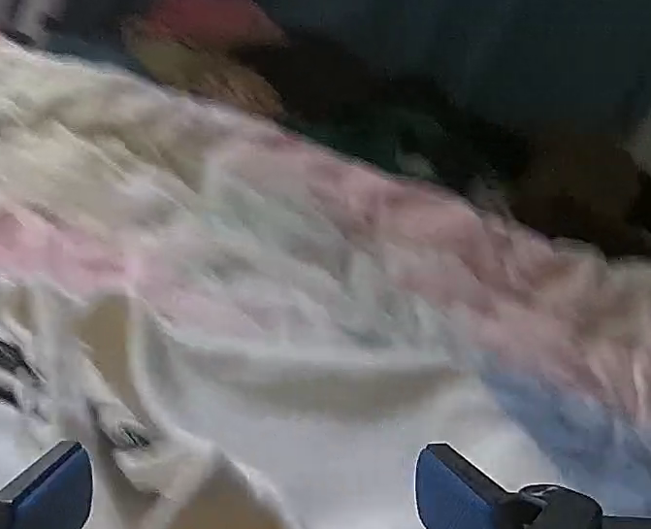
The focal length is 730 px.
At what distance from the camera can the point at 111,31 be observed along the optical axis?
1480mm

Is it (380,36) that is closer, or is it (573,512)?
(573,512)

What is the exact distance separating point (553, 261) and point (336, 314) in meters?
0.39

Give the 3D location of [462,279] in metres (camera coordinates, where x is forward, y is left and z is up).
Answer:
(0.654, -0.124, -0.013)

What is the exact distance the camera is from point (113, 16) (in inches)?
59.53

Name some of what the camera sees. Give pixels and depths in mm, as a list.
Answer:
- pastel quilt (299, 208): 589 mm

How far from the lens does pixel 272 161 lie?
2.094ft

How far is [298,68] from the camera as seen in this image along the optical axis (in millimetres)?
1477

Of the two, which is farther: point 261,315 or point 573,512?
point 261,315

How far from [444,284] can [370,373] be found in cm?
28.4

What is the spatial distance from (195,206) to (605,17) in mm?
1912

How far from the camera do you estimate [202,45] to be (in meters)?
1.44

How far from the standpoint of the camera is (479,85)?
1995 mm

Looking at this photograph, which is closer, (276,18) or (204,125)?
(204,125)

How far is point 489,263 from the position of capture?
28.05 inches

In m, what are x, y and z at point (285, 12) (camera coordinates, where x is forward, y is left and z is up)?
(1.710, 0.090, 0.615)

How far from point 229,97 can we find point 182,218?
85.3cm

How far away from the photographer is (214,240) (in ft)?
1.64
